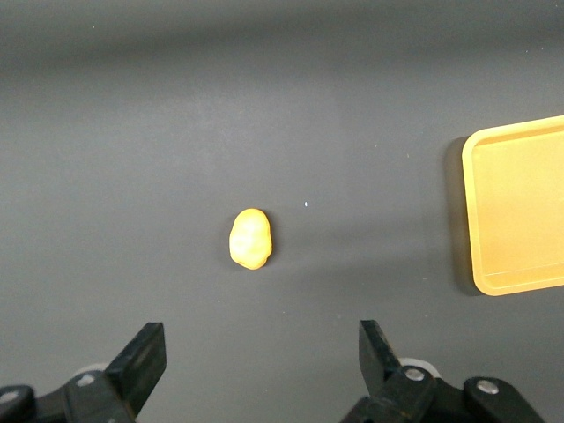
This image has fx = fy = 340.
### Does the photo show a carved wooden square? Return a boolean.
False

### Give the pixel coordinates of the potato.
(250,238)

### What's the length of the vector from the point at (71,290) to the tray near (520,211)? (in millimeters) Digits only.
752

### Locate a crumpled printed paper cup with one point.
Can't see any crumpled printed paper cup

